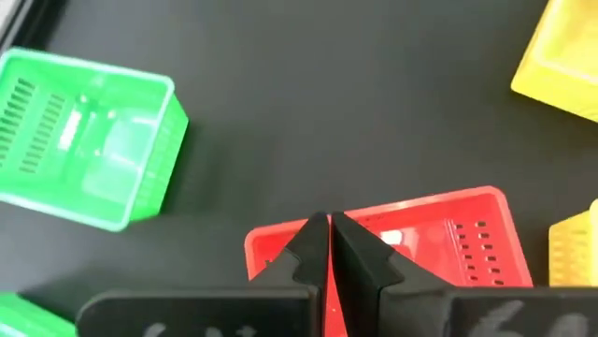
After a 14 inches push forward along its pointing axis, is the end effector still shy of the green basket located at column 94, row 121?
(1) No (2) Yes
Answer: 1
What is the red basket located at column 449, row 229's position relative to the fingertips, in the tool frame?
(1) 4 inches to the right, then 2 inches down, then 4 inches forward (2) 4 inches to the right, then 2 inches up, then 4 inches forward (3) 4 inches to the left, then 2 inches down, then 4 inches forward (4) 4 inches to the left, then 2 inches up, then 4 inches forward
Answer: 1
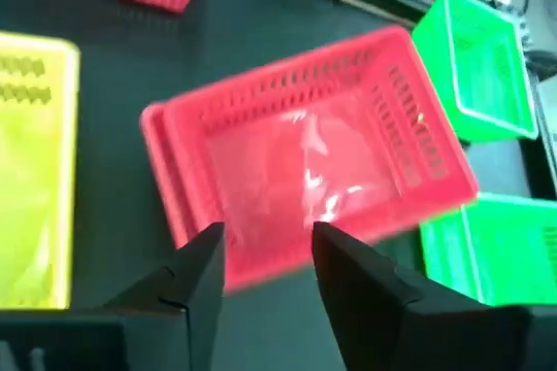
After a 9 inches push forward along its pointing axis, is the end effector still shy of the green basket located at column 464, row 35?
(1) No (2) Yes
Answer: 2
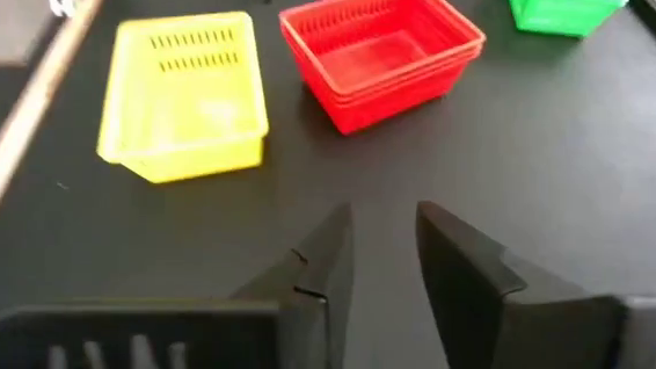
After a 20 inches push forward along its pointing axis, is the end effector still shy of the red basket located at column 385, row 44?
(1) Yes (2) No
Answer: 2
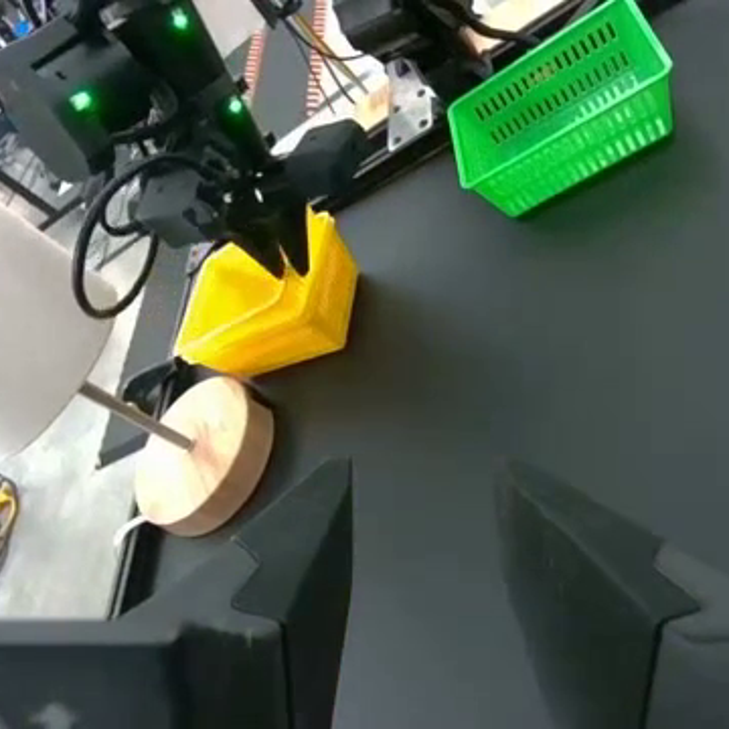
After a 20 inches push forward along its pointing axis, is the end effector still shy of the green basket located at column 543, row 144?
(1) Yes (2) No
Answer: 2
